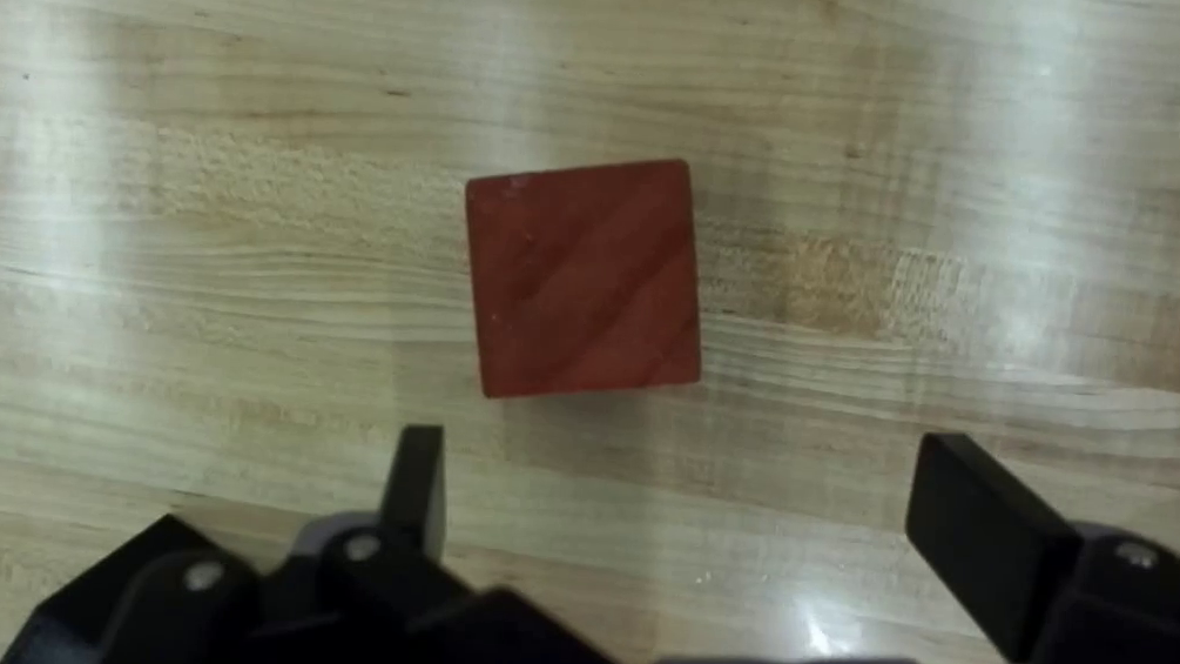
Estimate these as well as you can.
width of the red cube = 4.8 cm.
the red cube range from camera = 18.4 cm.
